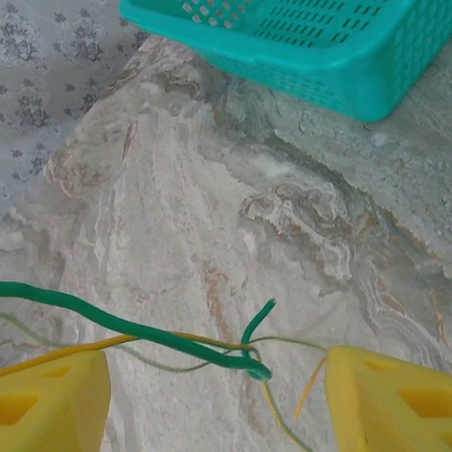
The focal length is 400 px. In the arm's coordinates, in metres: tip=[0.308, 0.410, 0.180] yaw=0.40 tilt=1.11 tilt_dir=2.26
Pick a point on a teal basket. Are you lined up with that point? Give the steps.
Teal basket: pixel (363, 41)
Spot straight below the gripper: (374, 426)
Gap right in the picture: about 0.054 m, ignoring height (the point only appears left of the landing spot because of the viewpoint)
Gap up in the picture: about 0.144 m
Picture right, in the arm's axes = (cos(yaw), sin(yaw)) = (cos(0.40), sin(0.40)) = (0.921, 0.389)
Picture up, in the arm's axes = (-sin(yaw), cos(yaw)) = (-0.389, 0.921)
Move = gap right * picture right + gap up * picture up = 0.054 * (0.921, 0.389) + 0.144 * (-0.389, 0.921) = (-0.006, 0.154) m
New position = tip + move = (0.308, 0.410) + (-0.006, 0.154) = (0.302, 0.564) m
Distance to move = sqrt((-0.006)^2 + 0.154^2) = 0.154 m
Lined up (within 0.02 m)? 0.154 >= 0.02, so no
